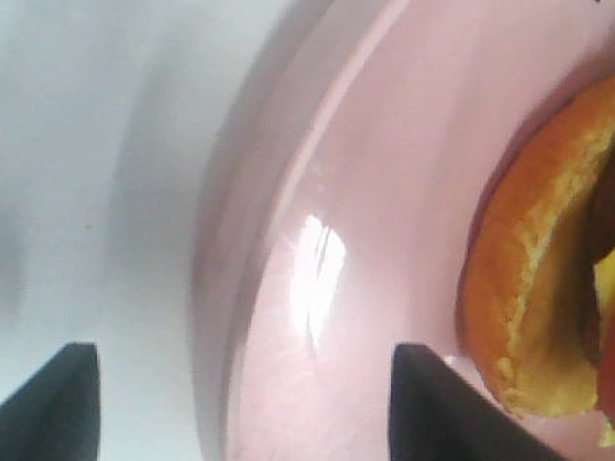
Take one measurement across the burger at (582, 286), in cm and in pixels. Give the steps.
Actual size: about 9.0 cm
Edge pixels: (582, 92), (582, 411)
Size in pixels = 411 - 92 = 319 px
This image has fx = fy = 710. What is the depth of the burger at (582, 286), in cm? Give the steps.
Distance = focal length * actual size / size in pixels = 710 * 9.0 / 319 = 20.0 cm
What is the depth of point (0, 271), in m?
0.133
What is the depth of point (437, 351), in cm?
20.9
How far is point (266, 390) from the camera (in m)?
0.181
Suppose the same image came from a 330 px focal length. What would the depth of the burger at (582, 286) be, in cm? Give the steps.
Distance = focal length * actual size / size in pixels = 330 * 9.0 / 319 = 9.3 cm
